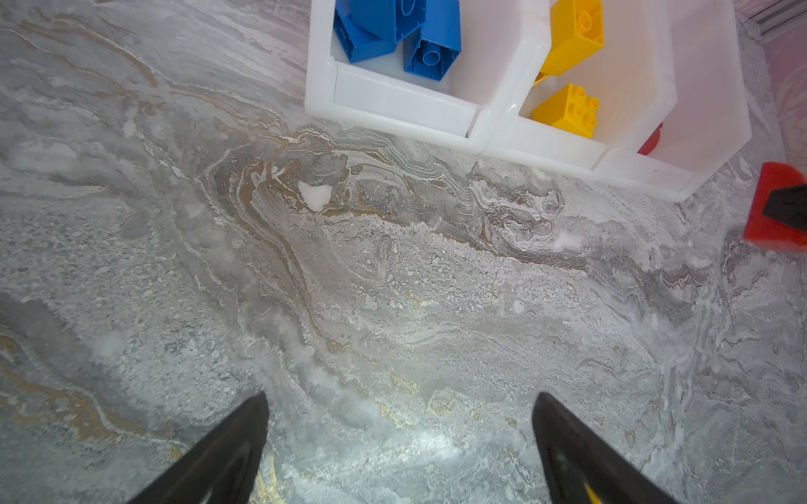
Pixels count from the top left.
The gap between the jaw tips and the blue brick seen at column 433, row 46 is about 8.4 inches.
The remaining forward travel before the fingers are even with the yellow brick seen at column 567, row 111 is 7.0 inches.
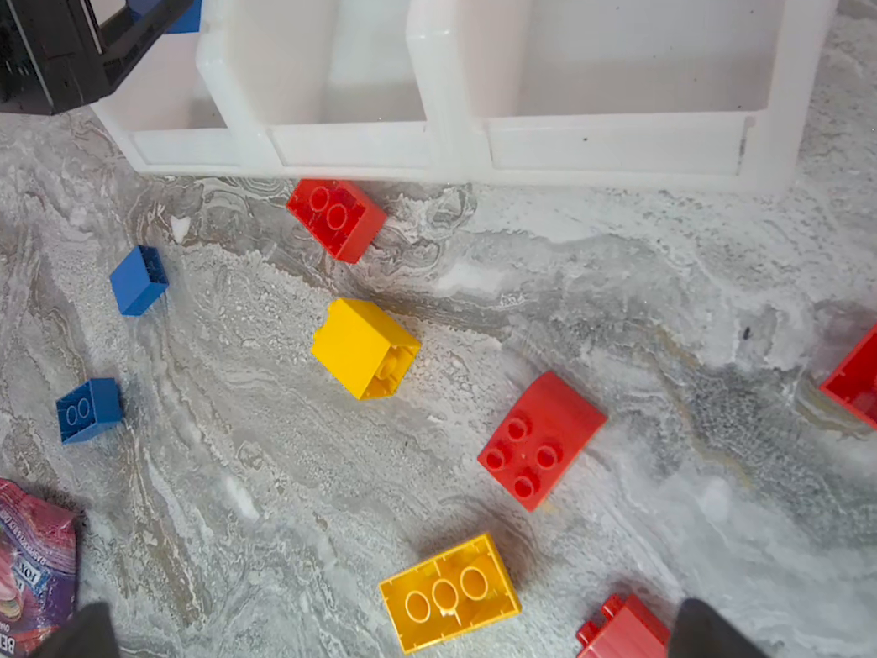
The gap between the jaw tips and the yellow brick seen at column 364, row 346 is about 7.3 inches.
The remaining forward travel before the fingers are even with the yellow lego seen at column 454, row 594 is 4.6 inches.
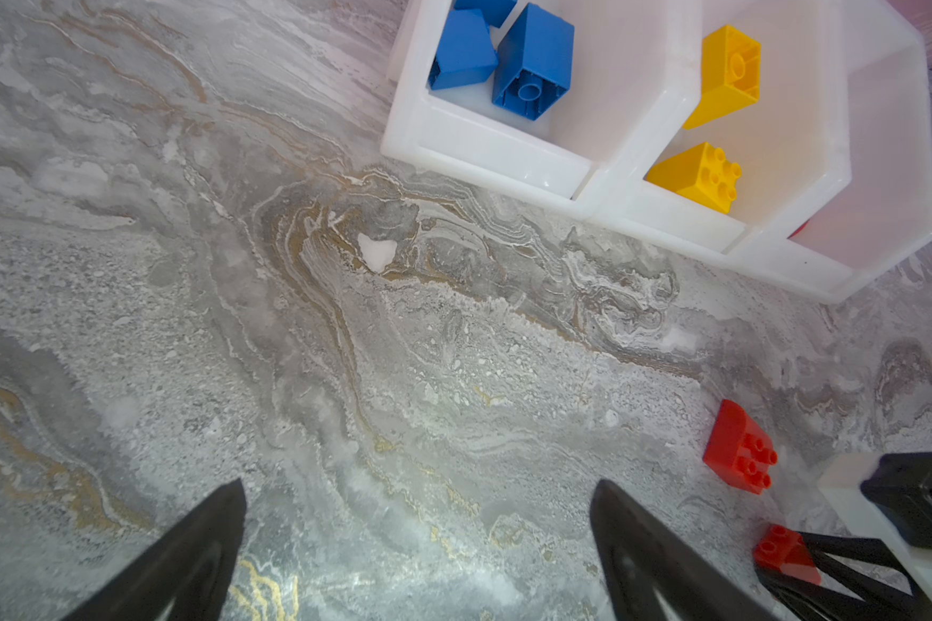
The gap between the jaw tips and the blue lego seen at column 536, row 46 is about 8.4 inches.
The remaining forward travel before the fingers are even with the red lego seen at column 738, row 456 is 4.1 inches.
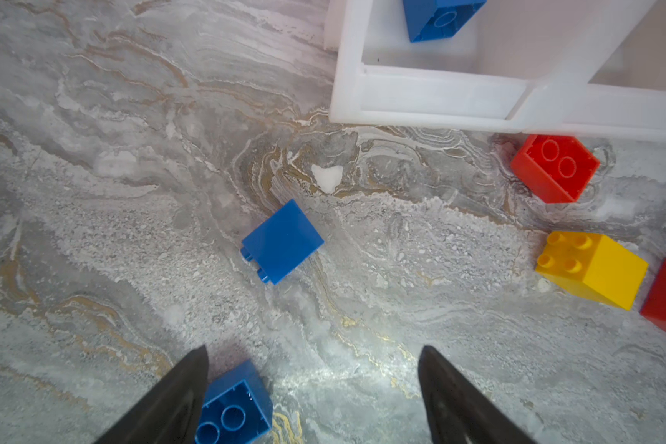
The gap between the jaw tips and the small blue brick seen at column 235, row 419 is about 3.6 inches.
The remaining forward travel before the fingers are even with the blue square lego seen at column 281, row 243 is 2.7 inches.
